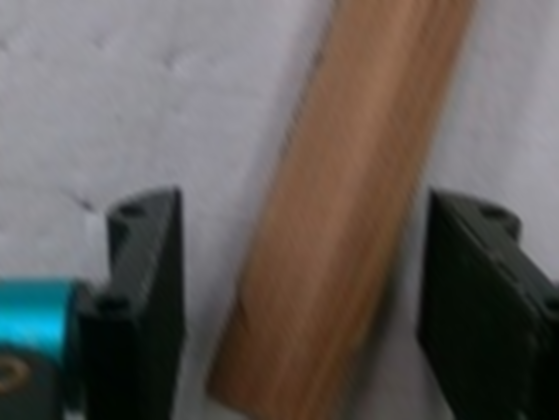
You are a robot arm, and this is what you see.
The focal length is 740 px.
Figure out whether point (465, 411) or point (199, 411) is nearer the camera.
point (465, 411)

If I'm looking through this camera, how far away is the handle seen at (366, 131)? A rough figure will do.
~9 cm

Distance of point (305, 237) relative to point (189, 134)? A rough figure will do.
~3 cm

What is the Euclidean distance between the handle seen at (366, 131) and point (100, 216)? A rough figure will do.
~4 cm

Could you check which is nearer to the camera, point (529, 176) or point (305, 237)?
point (305, 237)

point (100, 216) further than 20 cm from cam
no

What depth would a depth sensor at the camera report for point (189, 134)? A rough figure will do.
~11 cm

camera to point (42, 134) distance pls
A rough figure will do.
~11 cm

